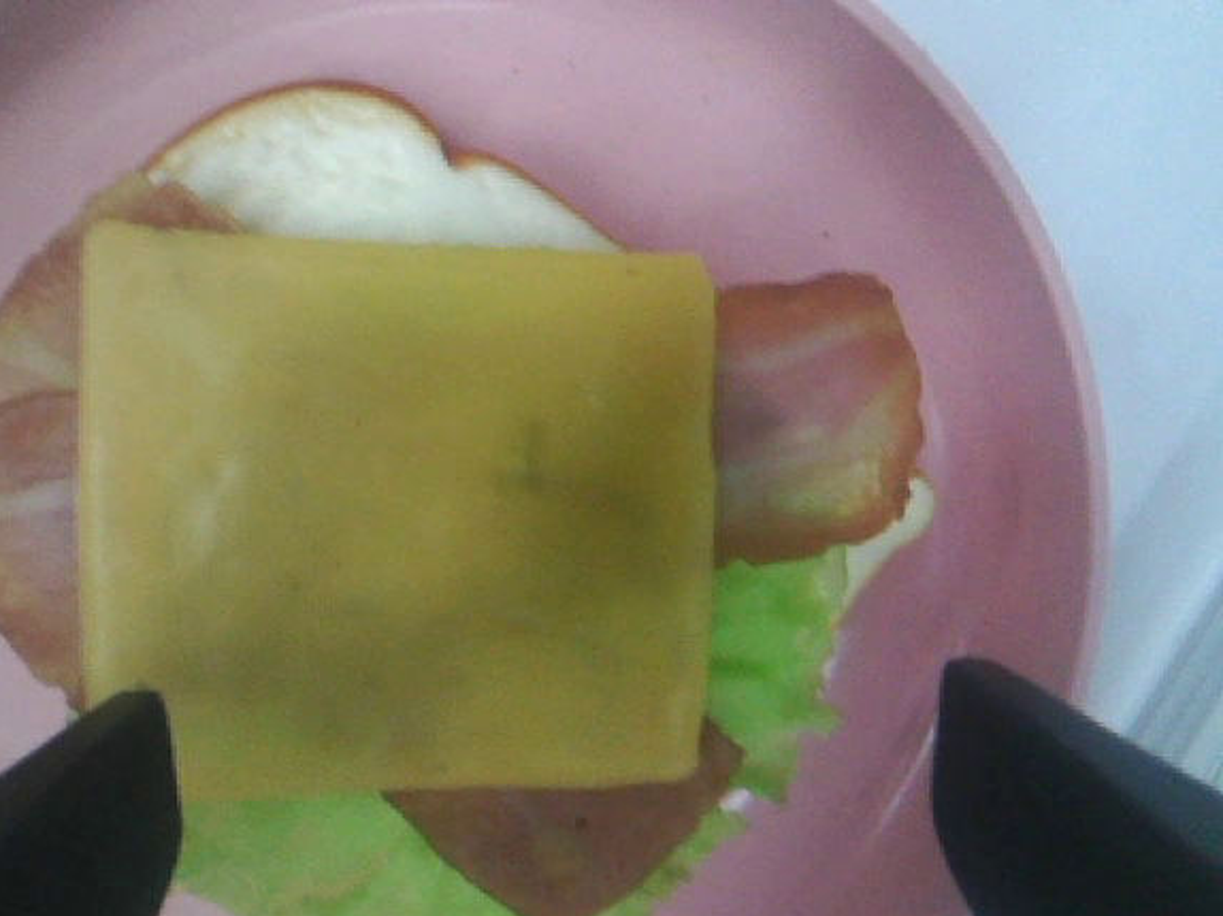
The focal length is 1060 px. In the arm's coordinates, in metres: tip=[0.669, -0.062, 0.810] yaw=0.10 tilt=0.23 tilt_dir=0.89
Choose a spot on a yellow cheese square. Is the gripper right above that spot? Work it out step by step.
Yellow cheese square: at (395, 501)
Spot straight below the gripper: (504, 653)
Gap right in the picture ≈ -0.015 m
Gap up in the picture ≈ 0.023 m
Picture right, in the arm's axes = (cos(yaw), sin(yaw)) = (cos(0.10), sin(0.10)) = (0.995, 0.100)
Picture up, in the arm's axes = (-sin(yaw), cos(yaw)) = (-0.100, 0.995)
Move = gap right × picture right + gap up × picture up = -0.015 × (0.995, 0.100) + 0.023 × (-0.100, 0.995) = (-0.017, 0.021) m
Goal = tip + move = (0.669, -0.062) + (-0.017, 0.021) = (0.652, -0.041) m
Distance to move = √((-0.017)² + 0.021²) = 0.027 m
Lined up (within 0.02 m)? 0.027 ≥ 0.02, so no
